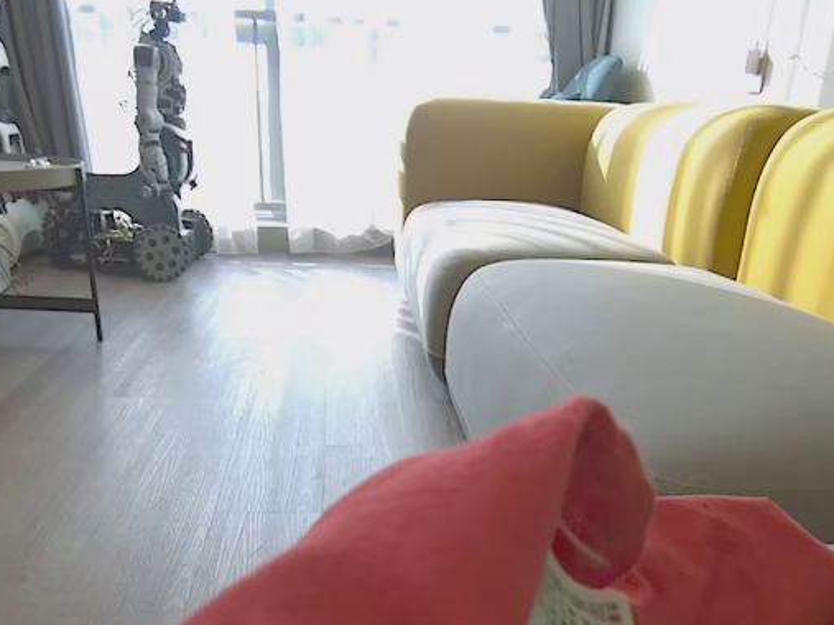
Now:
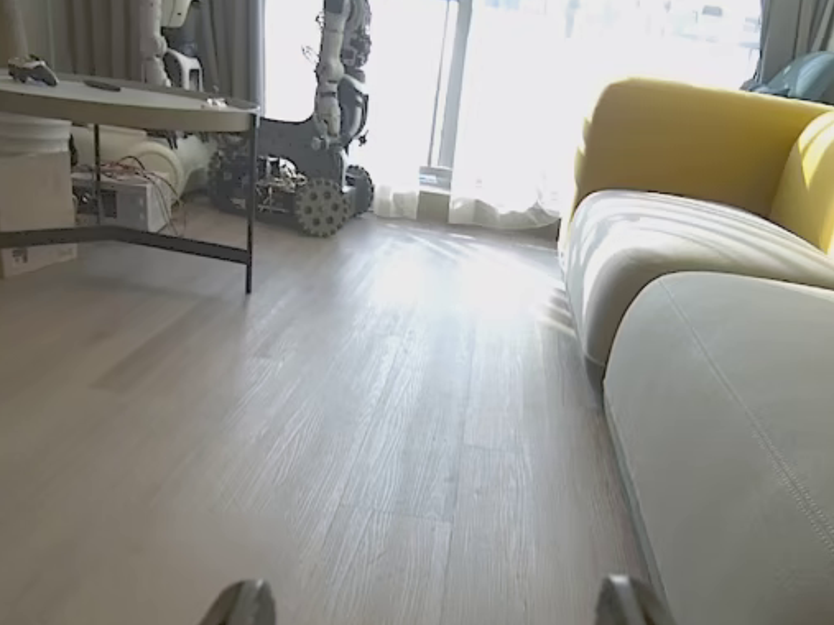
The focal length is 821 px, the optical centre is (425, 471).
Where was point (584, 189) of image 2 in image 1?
[409, 205]
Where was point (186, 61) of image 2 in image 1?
[4, 127]
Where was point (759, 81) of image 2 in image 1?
[554, 89]
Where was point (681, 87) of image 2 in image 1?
[483, 102]
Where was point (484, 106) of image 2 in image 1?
[309, 139]
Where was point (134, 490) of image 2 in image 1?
[12, 531]
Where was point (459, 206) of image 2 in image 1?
[298, 236]
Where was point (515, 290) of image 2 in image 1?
[361, 306]
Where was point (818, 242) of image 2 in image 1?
[619, 225]
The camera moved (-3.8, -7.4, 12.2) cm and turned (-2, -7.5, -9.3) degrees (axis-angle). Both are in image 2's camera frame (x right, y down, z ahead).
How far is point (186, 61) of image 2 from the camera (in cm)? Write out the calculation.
Same point in image 1: (4, 127)
Lens distortion: small
Corrected for the turn = (4, 127) rotated by (2, 7.5, 9.3) degrees = (186, 58)
Parallax in y = 58 - 61 = -3 px, too small to triangulate
Depth by eye ≈ 305.2 cm
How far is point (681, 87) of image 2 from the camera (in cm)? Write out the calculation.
Same point in image 1: (483, 102)
Lens distortion: small
Corrected for the turn = (483, 102) rotated by (2, 7.5, 9.3) degrees = (658, 82)
Parallax in x = 658 - 681 = -23 px
Pixels from centre = 658 - 425 = 233 px
Depth = (focal length * move right - pixels from centre * move ahead) / parallax = (821 * (-3.8) - 233 * 12.2) / (-23) = (-3119.8 - 2842.6) / (-23) = -5962.4 / (-23) = 259.2 cm
